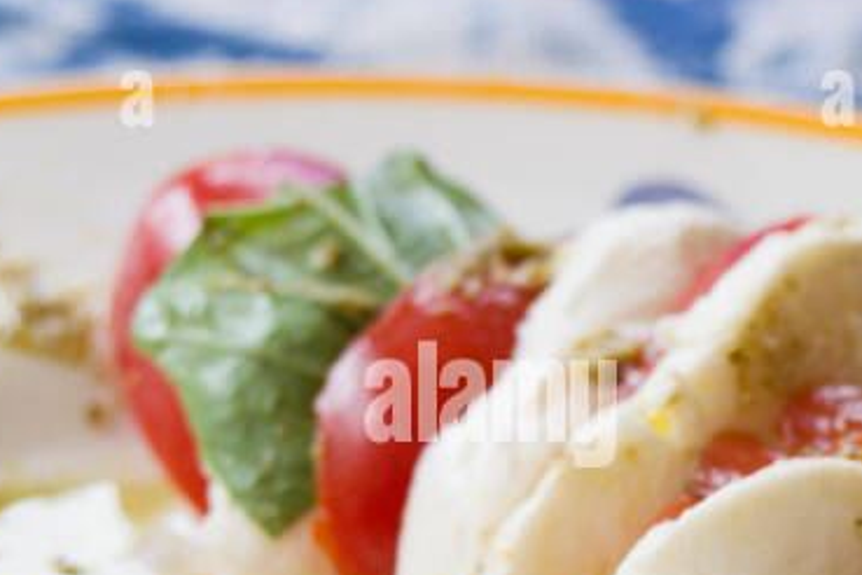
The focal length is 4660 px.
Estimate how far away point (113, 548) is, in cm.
36.6
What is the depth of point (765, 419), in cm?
32.7
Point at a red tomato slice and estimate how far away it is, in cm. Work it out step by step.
Position in the image: (405, 405)
Opposite edges: (328, 557), (494, 248)
Apparent span = sqrt((494 - 328)^2 + (557 - 248)^2) = 351 px
True span: about 2.6 cm
Distance = focal length * true span / apparent span = 4660 * 2.6 / 351 = 34.5 cm
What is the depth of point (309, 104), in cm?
39.4
